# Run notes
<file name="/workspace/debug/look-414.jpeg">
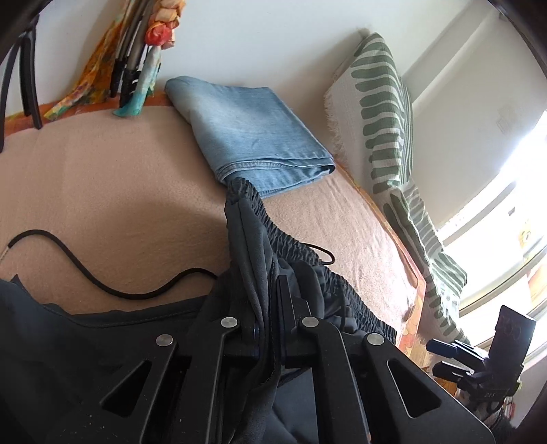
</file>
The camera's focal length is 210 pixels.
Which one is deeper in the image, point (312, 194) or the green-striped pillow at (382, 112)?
It's the green-striped pillow at (382, 112).
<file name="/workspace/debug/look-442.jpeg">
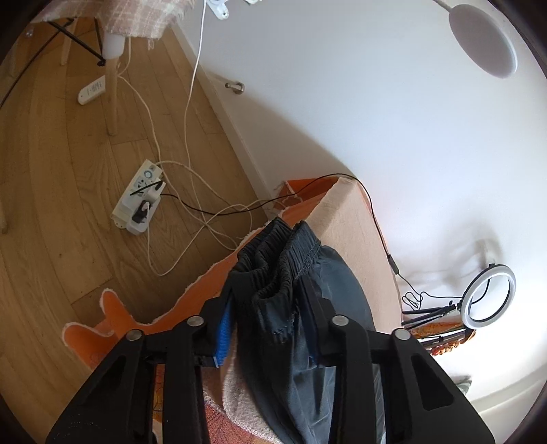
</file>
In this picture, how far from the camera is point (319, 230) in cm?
It's about 23.7 centimetres away.
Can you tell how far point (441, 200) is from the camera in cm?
About 46.8 centimetres.
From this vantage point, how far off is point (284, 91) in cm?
About 57.8 centimetres from the camera.
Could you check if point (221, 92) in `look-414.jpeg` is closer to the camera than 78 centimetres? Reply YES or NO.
YES
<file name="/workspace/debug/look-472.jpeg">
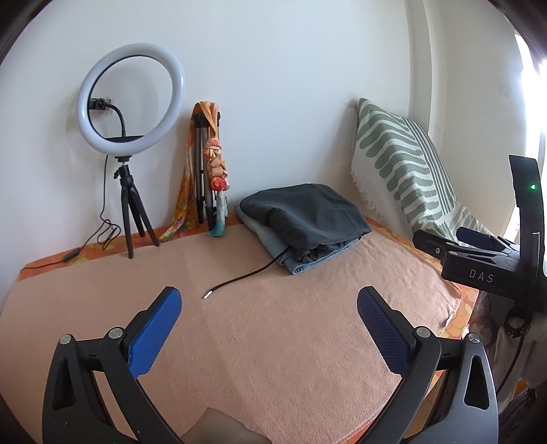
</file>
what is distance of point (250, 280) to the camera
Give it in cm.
The depth is 39.3 centimetres.
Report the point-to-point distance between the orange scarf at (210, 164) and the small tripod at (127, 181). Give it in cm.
I get 19.8 centimetres.
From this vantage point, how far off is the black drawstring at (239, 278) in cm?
Depth: 39.4 centimetres.
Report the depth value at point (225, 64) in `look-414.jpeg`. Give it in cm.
35.3 centimetres.
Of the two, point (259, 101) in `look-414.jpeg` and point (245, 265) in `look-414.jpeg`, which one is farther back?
The more distant is point (259, 101) in `look-414.jpeg`.
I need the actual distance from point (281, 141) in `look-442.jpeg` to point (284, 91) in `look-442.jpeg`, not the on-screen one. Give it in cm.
17.1 centimetres or so.
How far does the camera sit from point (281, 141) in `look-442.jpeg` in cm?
Roughly 65.2 centimetres.
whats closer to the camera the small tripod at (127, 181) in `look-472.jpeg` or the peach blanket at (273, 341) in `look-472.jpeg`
Pretty sure it's the peach blanket.
